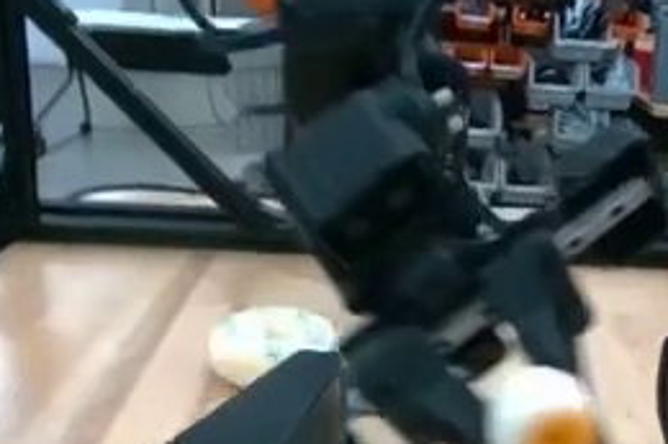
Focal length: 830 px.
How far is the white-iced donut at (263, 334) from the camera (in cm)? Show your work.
Physical size ≈ 7.7 cm
Opposite edges: (208, 362), (322, 315)
Apparent size = √((322 − 208)² + (362 − 315)²) = 123 px
Distance from the camera = focal length × physical size ÷ apparent size = 830 × 7.7 ÷ 123 = 52.0 cm
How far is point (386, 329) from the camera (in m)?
0.282
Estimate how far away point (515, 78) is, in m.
2.242
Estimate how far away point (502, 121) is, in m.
2.288
